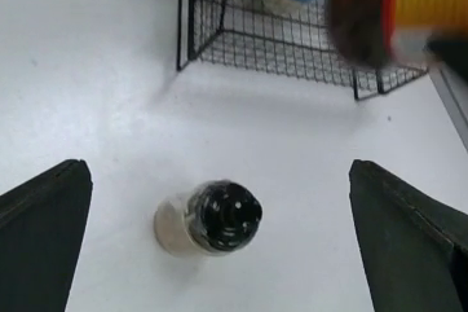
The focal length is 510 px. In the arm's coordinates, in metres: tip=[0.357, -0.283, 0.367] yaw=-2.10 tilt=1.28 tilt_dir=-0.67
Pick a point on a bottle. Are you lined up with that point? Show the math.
Bottle: at (213, 220)
Where the gripper would land if it went straight down: (60, 261)
Gap right in the image ≈ 0.099 m
Gap up in the image ≈ 0.025 m
Image right, in the arm's axes = (cos(yaw), sin(yaw)) = (cos(-2.10), sin(-2.10)) = (-0.505, -0.863)
Image up, in the arm's axes = (-sin(yaw), cos(yaw)) = (0.863, -0.505)
Move = gap right × image right + gap up × image up = 0.099 × (-0.505, -0.863) + 0.025 × (0.863, -0.505) = (-0.028, -0.098) m
Goal = tip + move = (0.357, -0.283) + (-0.028, -0.098) = (0.329, -0.381) m
Length of the move = √((-0.028)² + (-0.098)²) = 0.102 m
Lined up (within 0.02 m)? 0.102 ≥ 0.02, so no
